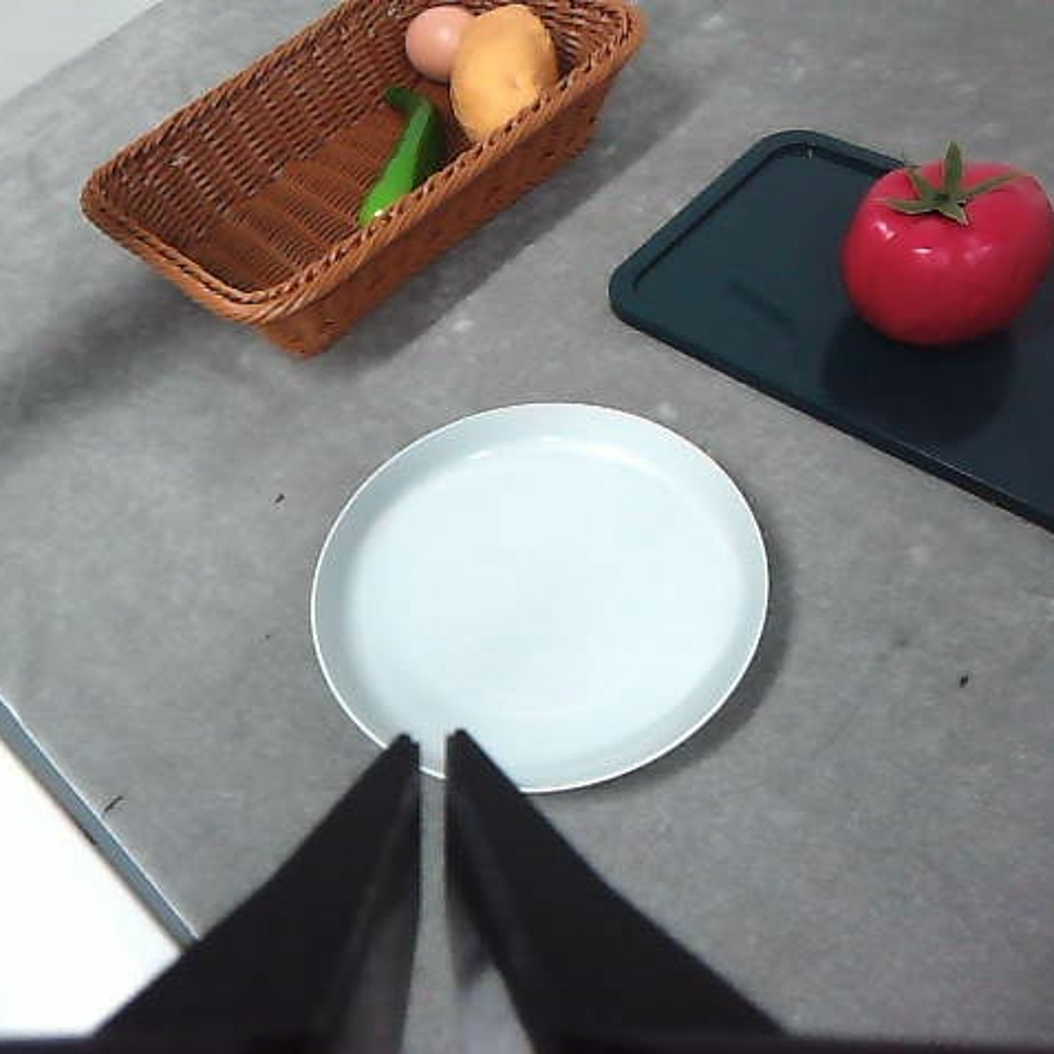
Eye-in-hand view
Determine whether the plate or the green vegetable is closer to the camera.
(A) the plate
(B) the green vegetable
Answer: A
The tomato less wide than 2 inches?
(A) Yes
(B) No
Answer: B
Ignore everything else; how wide is the plate?
(A) 7.2 inches
(B) 10.7 inches
Answer: A
